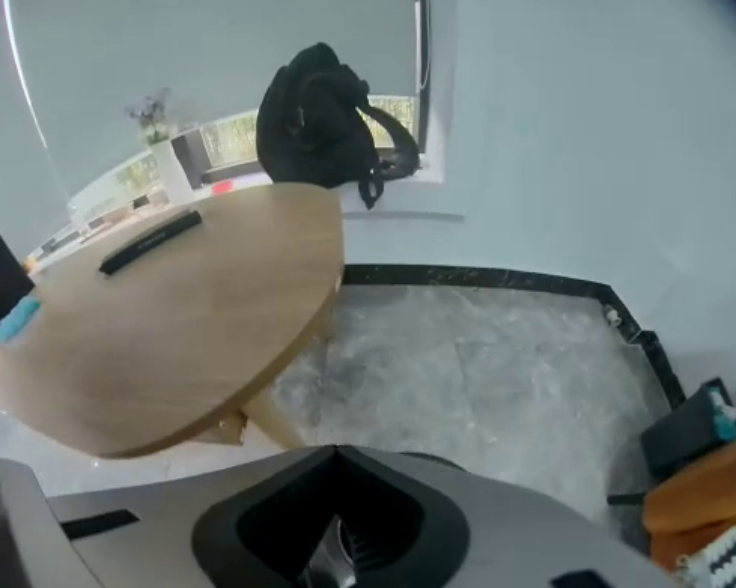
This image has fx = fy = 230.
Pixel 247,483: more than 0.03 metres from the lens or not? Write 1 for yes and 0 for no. 1
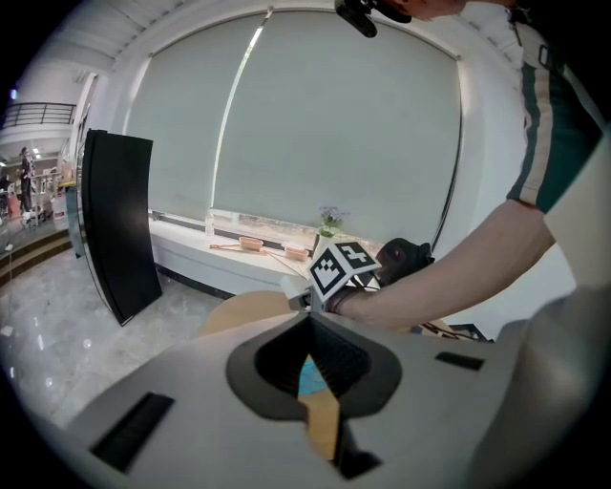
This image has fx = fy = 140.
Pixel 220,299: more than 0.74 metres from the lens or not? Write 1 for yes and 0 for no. 1
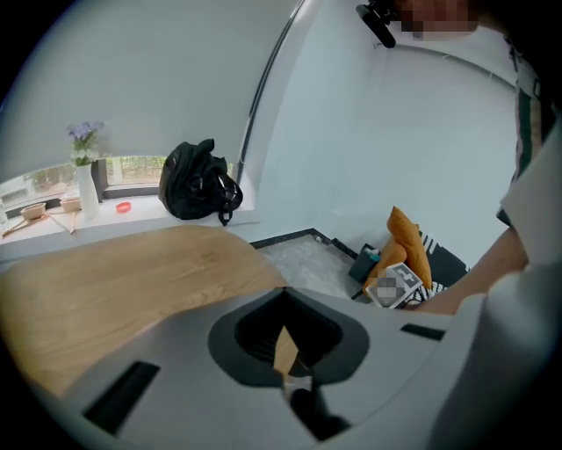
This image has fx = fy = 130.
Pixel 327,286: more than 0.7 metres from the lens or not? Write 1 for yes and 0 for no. 1
